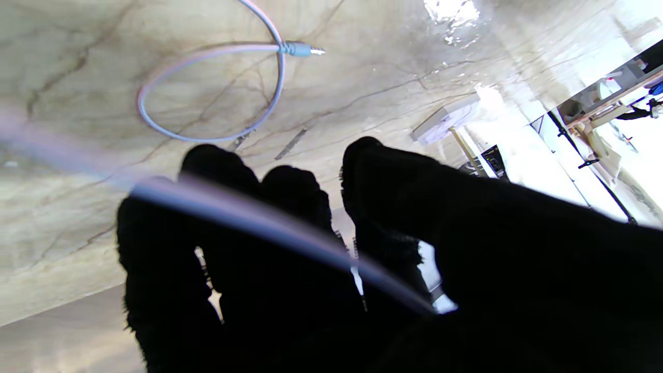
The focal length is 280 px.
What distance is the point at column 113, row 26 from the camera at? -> 100 millimeters
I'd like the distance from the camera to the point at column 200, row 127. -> 171 millimeters
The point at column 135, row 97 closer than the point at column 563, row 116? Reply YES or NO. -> YES
